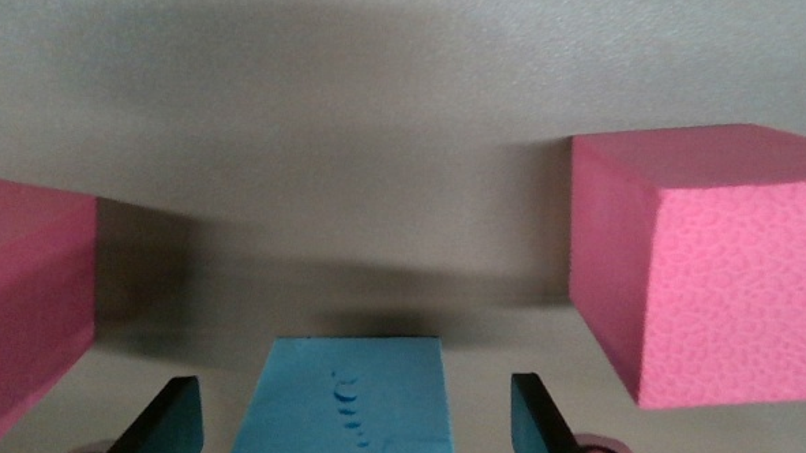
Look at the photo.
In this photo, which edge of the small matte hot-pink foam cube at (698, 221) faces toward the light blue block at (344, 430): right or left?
left
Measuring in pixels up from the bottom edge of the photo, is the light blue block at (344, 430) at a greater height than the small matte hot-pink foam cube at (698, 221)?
no
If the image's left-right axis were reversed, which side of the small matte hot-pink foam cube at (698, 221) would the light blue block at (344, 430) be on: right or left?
right
